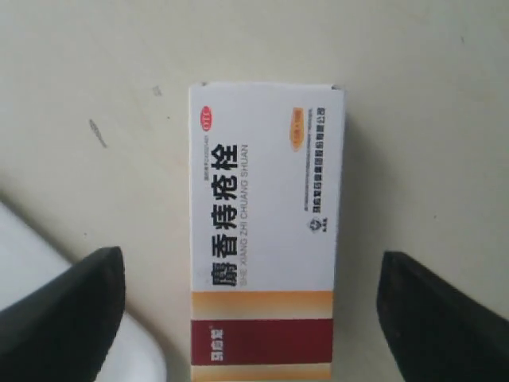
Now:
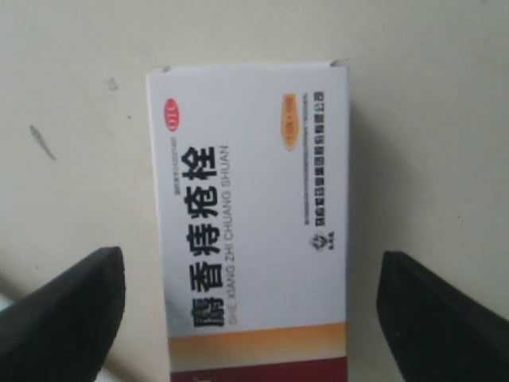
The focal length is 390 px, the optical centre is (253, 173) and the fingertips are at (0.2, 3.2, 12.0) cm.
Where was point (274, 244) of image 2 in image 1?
[279, 224]
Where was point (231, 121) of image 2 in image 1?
[252, 126]
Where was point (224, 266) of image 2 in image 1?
[239, 238]
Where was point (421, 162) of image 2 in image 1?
[404, 168]
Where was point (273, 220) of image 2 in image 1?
[279, 205]
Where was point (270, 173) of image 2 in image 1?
[279, 168]
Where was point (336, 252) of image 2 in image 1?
[328, 234]
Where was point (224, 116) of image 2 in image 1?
[247, 122]
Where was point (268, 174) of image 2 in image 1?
[278, 169]
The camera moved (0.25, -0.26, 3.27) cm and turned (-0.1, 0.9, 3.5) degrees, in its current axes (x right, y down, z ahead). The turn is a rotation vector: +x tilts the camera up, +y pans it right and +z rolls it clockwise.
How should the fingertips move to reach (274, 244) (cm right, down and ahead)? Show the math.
In image 1: (279, 224)
Lens distortion: small
With the camera's turn undone = (279, 224) rotated by (0.1, -0.9, -3.5) degrees = (276, 222)
Disparity in y = 222 - 244 = -22 px
Pixels from centre = 222 - 173 = 49 px
Depth = (focal length * move down - pixels from centre * move ahead) / disparity = (390 * (-0.26) - 49 * 3.27) / (-22) = (-101.4 - 160.23) / (-22) = -261.63 / (-22) = 11.9 cm
Right of the camera = (x - centre x) * depth / focal length = (274 - 253) * 11.9 / 390 = 0.6 cm
Down from the camera = (y - centre y) * depth / focal length = (244 - 173) * 11.9 / 390 = 2.2 cm
Offset = (right, down, depth) - fingertips = (0.6, 2.2, 11.9) - (0.2, 3.2, 12.0) = (0.4, -1.0, -0.1) cm
If I closed now, would that point be between the fingertips? yes
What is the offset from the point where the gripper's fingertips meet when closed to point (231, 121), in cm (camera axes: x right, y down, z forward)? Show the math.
In image 1: (252, 126)
Lens distortion: small
With the camera's turn undone = (252, 126) rotated by (0.1, -0.9, -3.5) degrees = (243, 126)
Disparity in x = 243 - 231 = 12 px
Pixels from centre = 243 - 253 = -10 px
Depth = (focal length * move right - pixels from centre * move ahead) / disparity = (390 * 0.25 - (-10) * 3.27) / 12 = (97.5 - (-32.7)) / 12 = 130.2 / 12 = 10.8 cm
Right of the camera = (x - centre x) * depth / focal length = (231 - 253) * 10.8 / 390 = -0.6 cm
Down from the camera = (y - centre y) * depth / focal length = (121 - 173) * 10.8 / 390 = -1.4 cm
Offset = (right, down, depth) - fingertips = (-0.6, -1.4, 10.8) - (0.2, 3.2, 12.0) = (-0.8, -4.6, -1.2) cm
If I closed now, would that point be between the fingertips? no
